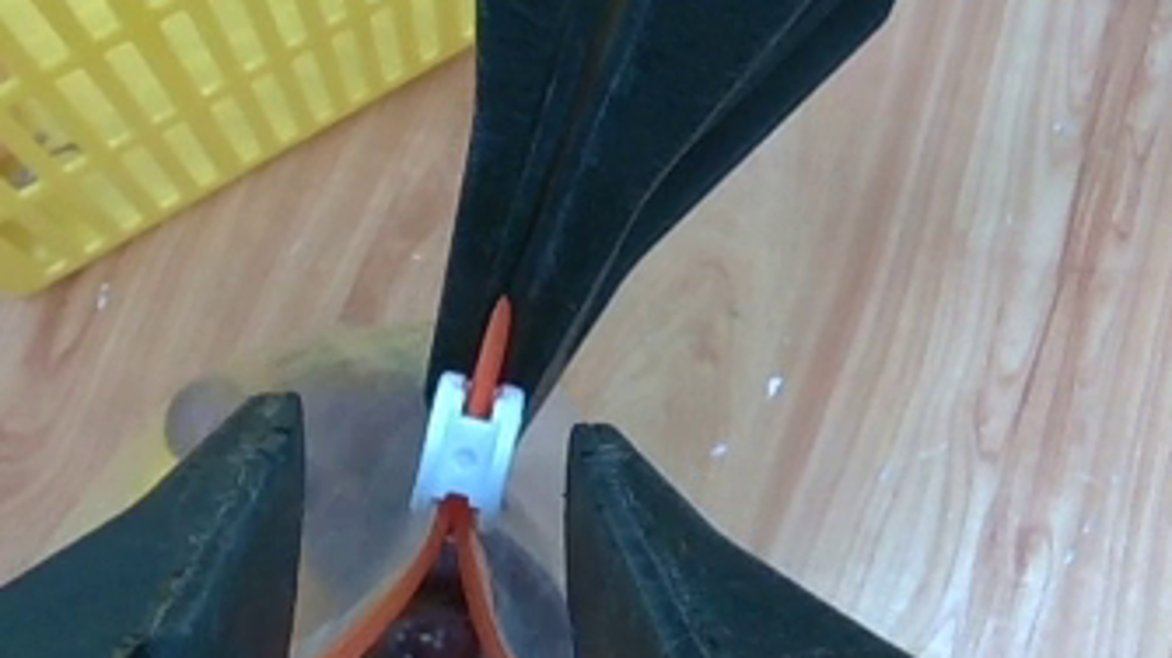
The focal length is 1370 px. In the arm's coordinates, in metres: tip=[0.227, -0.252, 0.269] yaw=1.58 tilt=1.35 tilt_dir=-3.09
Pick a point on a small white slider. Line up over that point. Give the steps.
Small white slider: pixel (467, 439)
Going straight down, the gripper lands at: (427, 437)
Error right in the image ~ 0.005 m
Error up in the image ~ -0.001 m
Image right, in the arm's axes = (cos(yaw), sin(yaw)) = (cos(1.58), sin(1.58)) = (-0.009, 1.000)
Image up, in the arm's axes = (-sin(yaw), cos(yaw)) = (-1.000, -0.009)
Move = error right * image right + error up * image up = 0.005 * (-0.009, 1.000) + (-0.001) * (-1.000, -0.009) = (0.001, 0.005) m
Target = tip + move = (0.227, -0.252) + (0.001, 0.005) = (0.228, -0.247) m
Distance to move = sqrt(0.001**2 + 0.005**2) = 0.005 m
Already lined up (within 0.02 m)? 0.005 < 0.02, so yes
